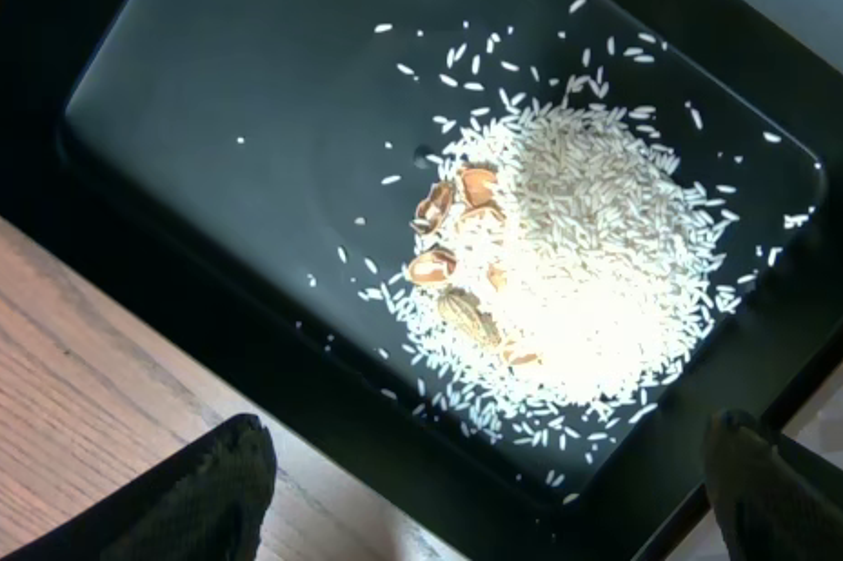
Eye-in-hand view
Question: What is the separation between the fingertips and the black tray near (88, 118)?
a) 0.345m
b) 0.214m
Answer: b

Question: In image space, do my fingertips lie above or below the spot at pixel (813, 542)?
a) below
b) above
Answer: b

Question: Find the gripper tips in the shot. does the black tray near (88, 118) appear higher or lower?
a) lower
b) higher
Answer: b

